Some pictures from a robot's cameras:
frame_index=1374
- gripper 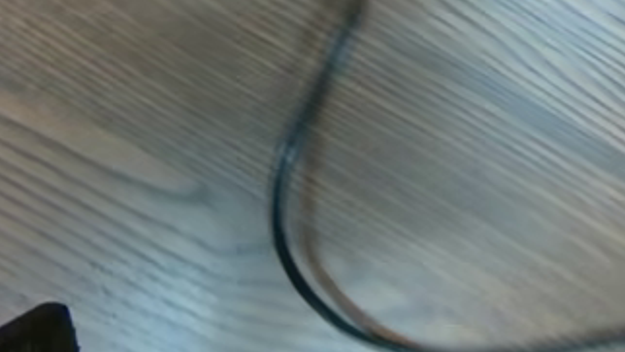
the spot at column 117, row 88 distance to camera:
0.243 metres.
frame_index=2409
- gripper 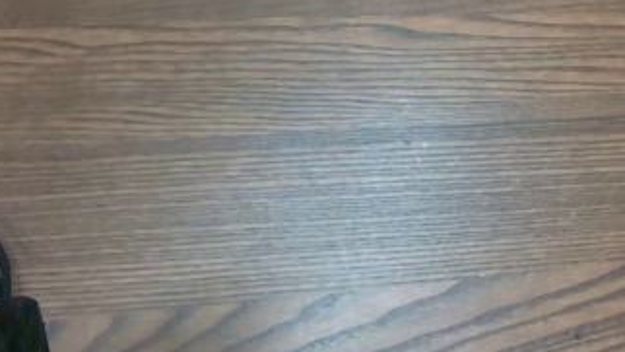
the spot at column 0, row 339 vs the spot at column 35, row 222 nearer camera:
The spot at column 0, row 339.
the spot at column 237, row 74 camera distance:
0.370 metres.
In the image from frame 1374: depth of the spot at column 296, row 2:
0.226 metres.
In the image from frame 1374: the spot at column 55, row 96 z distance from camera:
0.247 metres.
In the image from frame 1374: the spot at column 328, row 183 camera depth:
0.245 metres.
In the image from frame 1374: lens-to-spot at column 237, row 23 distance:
0.231 metres.
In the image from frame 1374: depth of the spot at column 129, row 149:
0.250 metres.
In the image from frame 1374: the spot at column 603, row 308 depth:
0.247 metres.
